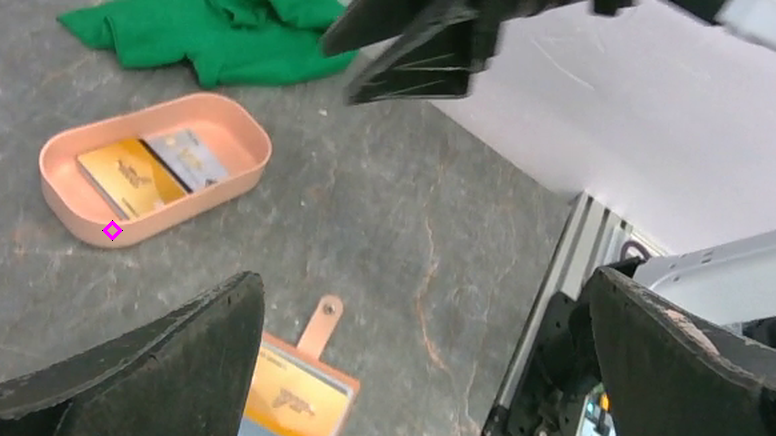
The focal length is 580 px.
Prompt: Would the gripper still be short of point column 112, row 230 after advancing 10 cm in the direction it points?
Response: Yes.

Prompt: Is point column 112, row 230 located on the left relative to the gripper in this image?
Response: Yes.

